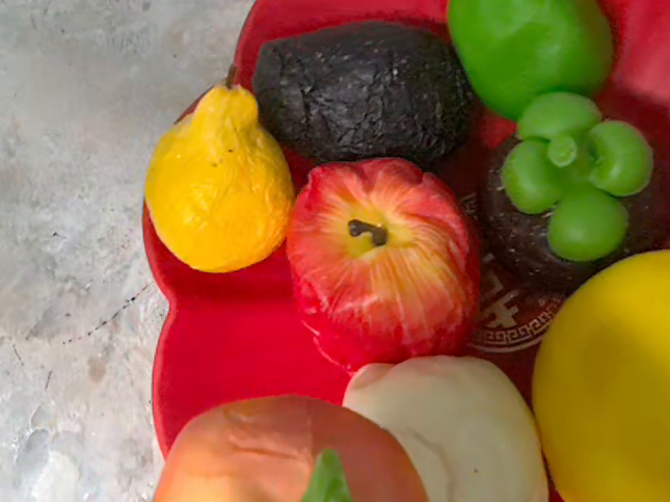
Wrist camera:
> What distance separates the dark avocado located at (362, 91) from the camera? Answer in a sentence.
The dark avocado located at (362, 91) appears at a camera distance of 243 mm.
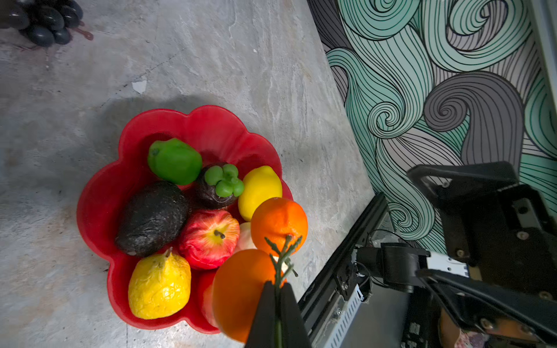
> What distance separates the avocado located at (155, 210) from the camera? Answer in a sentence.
The avocado located at (155, 210) appears at a camera distance of 188 mm.
